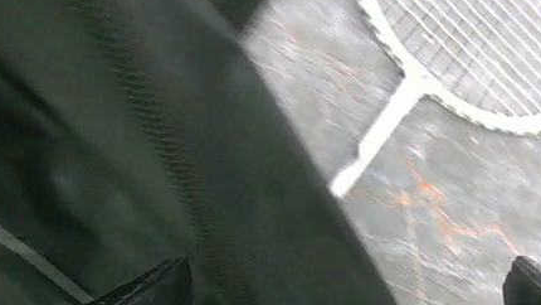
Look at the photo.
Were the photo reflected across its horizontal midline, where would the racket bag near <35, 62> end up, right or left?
Left.
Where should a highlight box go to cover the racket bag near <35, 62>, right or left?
Left.
